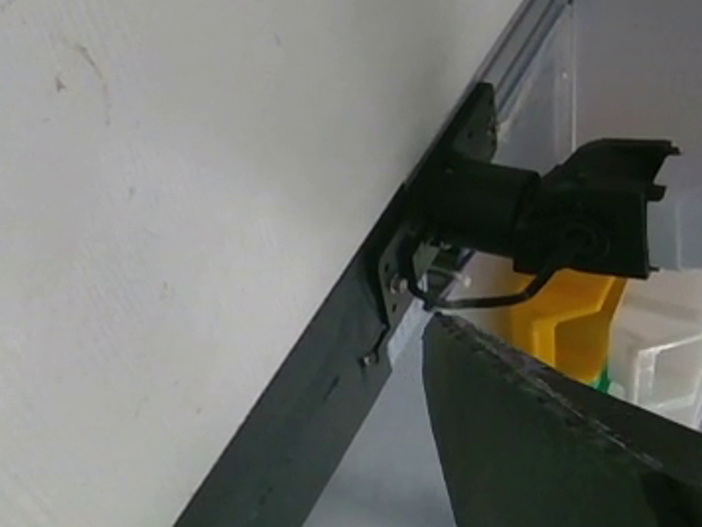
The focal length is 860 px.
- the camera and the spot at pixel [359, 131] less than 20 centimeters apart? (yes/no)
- No
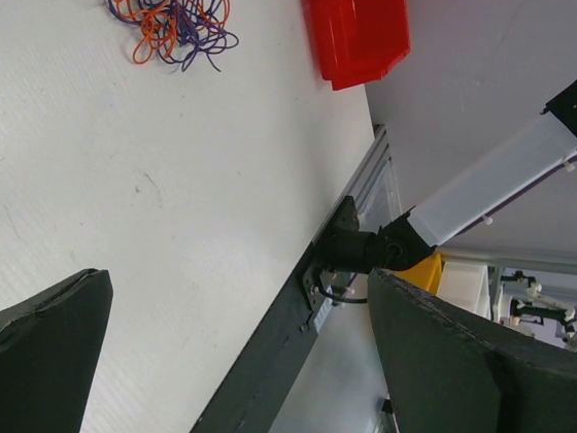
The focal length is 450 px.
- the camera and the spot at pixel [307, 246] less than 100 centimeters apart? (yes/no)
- Yes
